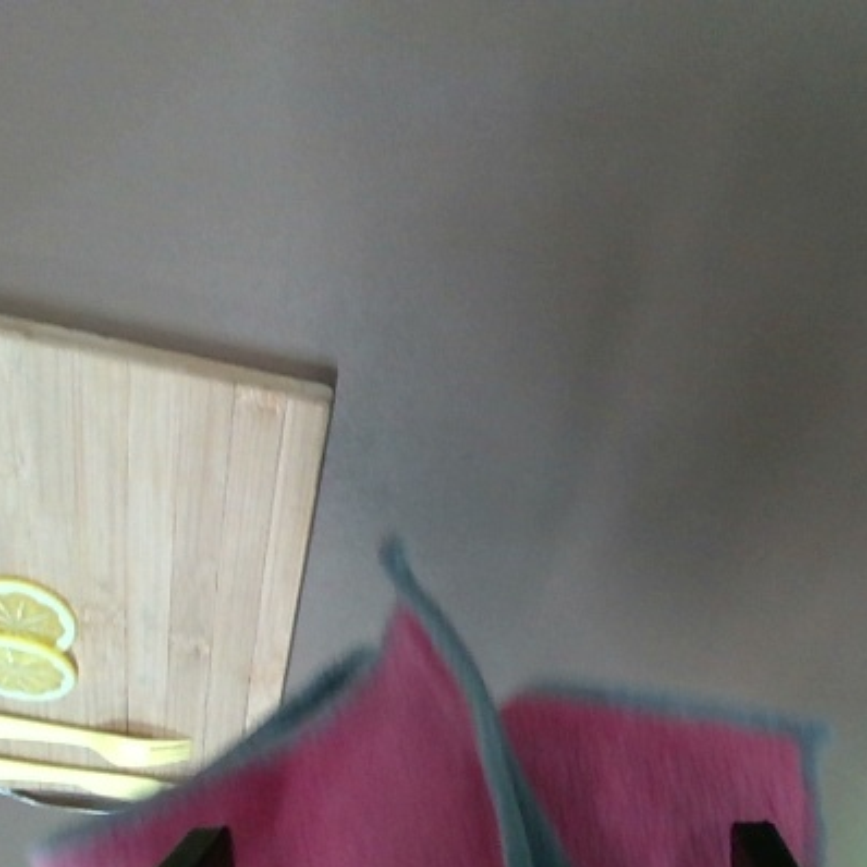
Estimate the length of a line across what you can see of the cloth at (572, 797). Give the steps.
Real span ≈ 14.8 cm
Opposite edges: (157, 797), (813, 797)
Span in the image = 813 - 157 = 656 px
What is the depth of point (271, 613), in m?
0.435
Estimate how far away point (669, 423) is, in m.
0.403
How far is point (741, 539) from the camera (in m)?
0.441
